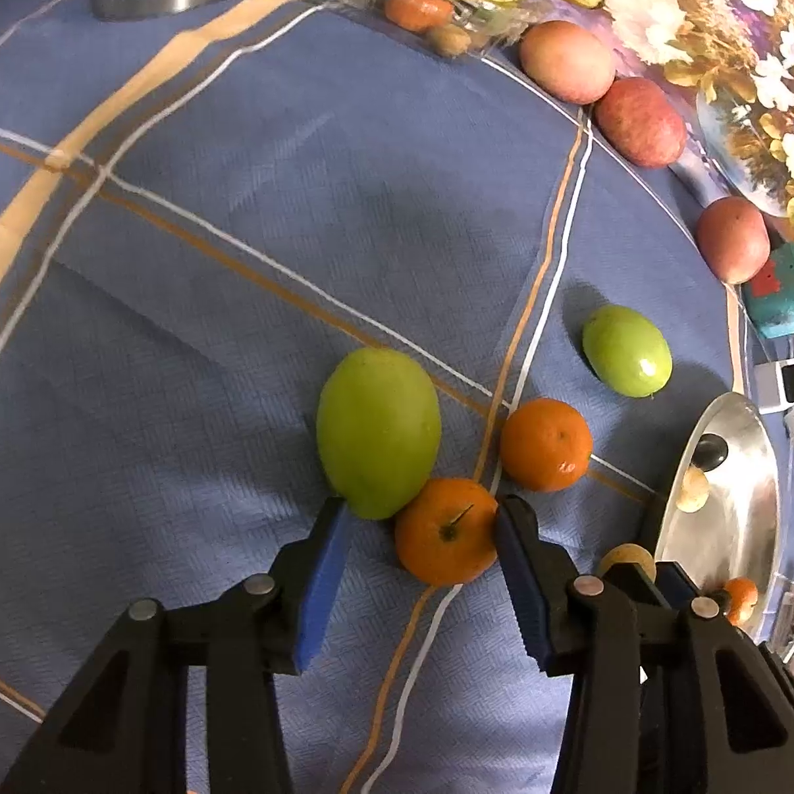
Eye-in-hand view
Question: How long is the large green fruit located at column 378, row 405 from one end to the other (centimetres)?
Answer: 5.1 cm

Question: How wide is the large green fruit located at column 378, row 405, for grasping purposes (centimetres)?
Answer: 3.6 cm

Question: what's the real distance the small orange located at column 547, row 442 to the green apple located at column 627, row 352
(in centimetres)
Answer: 6.5 cm

